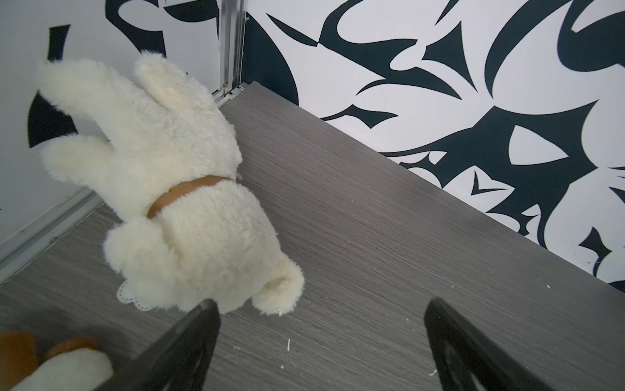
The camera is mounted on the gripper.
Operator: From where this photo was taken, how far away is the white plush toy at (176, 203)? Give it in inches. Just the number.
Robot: 7.0
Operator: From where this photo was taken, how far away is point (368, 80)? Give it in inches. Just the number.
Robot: 16.7
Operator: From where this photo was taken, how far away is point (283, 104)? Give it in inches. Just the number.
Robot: 18.2
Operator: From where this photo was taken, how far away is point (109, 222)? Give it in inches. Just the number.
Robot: 9.2
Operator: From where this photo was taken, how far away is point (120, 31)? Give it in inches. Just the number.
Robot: 9.9
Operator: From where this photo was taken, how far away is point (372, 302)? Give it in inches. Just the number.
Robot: 11.4
